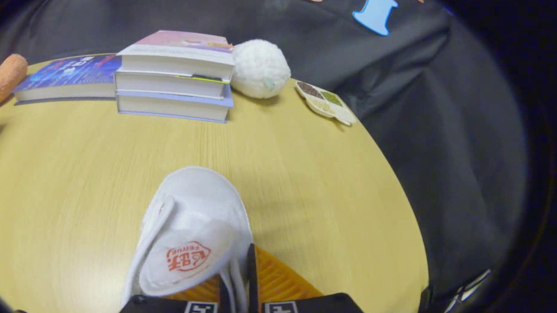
Input: the camera and the small divided dish at 326,102 more than 30in apart?
Output: nope
Input: Report the depth value at the white woolly ball at 261,68.
Output: 12.3in
Input: Find which of the point at 213,129 and the point at 282,224 lies farther from the camera.
Output: the point at 213,129
Input: How far back from the lens is the point at 341,130?
Output: 18.5in
Input: Guess how far the point at 397,147 is from the lens.
Output: 32.3in
